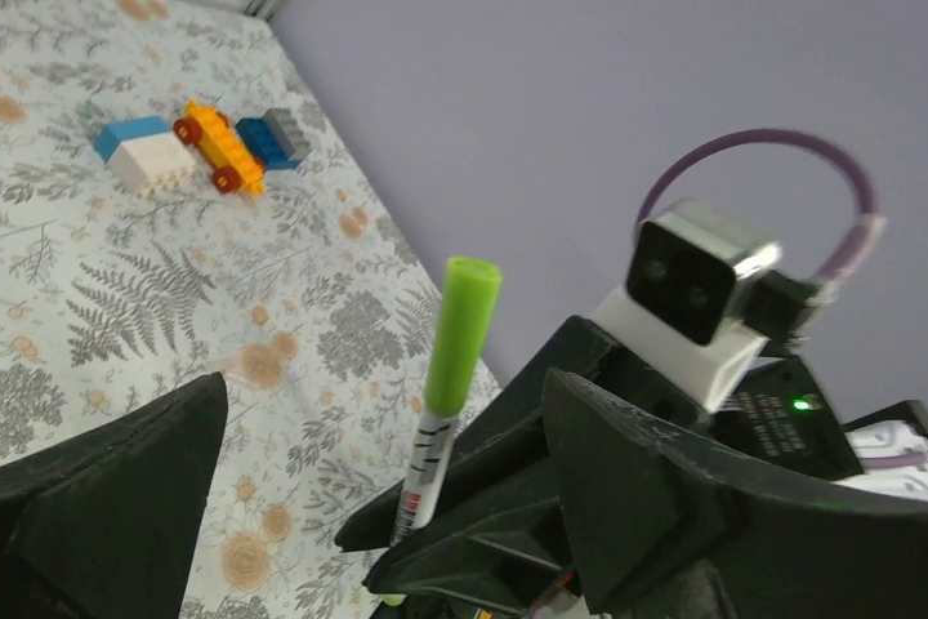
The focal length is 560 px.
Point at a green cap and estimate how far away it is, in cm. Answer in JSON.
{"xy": [472, 280], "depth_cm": 11.4}
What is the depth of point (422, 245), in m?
0.843
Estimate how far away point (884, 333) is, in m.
0.613
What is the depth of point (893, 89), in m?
0.557
